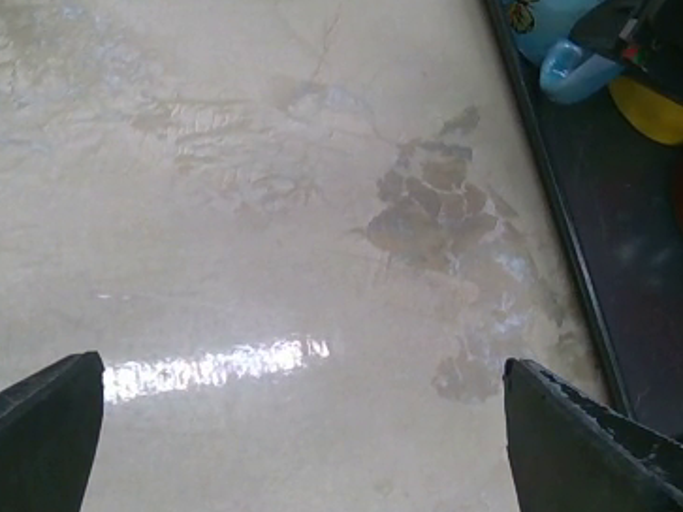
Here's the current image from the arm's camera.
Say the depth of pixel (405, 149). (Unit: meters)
The distance from the camera to pixel (405, 149) is 0.405 m.
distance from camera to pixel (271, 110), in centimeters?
Seen from the camera, pixel (271, 110) lies at a depth of 38.1 cm.
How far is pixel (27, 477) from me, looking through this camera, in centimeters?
From the viewpoint of this photo, pixel (27, 477) is 11.0 cm away.
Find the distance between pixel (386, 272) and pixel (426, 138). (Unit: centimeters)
Taking depth into account, pixel (386, 272) and pixel (426, 138) are 8.6 cm apart.
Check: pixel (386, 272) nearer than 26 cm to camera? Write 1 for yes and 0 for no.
0
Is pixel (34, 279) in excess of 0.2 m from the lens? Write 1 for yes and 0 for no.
1
